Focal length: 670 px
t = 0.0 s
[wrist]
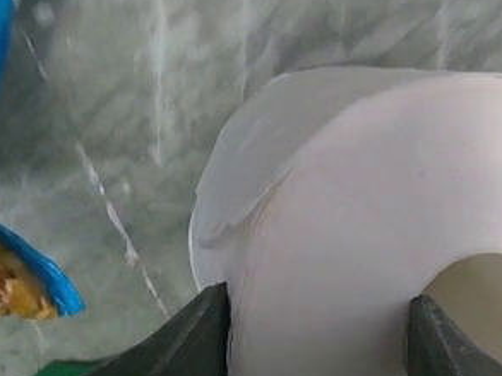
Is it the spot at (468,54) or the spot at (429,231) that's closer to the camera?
The spot at (429,231)
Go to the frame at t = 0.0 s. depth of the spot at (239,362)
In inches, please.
5.4 in
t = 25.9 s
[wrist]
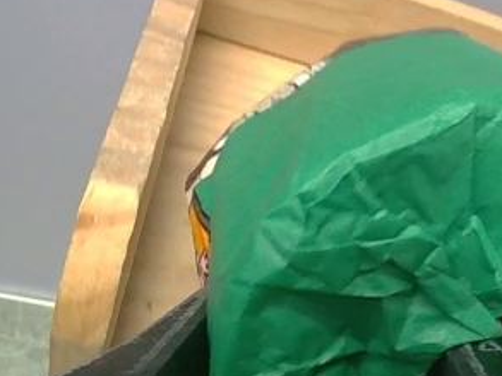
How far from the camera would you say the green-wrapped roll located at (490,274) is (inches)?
4.0 in
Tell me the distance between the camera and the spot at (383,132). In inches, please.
4.0 in
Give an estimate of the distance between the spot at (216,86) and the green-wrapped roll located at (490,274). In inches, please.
8.7 in
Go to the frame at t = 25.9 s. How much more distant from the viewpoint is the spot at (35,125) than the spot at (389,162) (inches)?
17.2 in
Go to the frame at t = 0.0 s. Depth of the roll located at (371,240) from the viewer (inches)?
5.3 in
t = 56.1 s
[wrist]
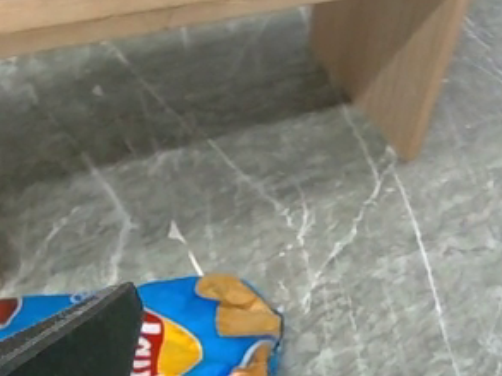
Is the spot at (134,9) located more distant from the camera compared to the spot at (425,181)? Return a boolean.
False
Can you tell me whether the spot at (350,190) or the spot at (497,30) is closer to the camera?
The spot at (350,190)
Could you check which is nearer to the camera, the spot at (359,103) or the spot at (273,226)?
The spot at (273,226)
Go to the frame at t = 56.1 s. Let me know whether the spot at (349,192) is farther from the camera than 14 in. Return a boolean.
True
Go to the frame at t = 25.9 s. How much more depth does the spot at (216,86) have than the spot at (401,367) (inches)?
8.0 in
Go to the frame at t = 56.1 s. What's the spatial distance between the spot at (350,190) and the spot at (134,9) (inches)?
11.2 in
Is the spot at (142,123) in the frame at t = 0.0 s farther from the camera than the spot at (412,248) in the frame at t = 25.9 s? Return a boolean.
True
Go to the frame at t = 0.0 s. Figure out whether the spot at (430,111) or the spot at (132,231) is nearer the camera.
The spot at (430,111)
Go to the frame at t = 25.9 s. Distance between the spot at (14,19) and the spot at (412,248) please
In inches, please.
16.7 in
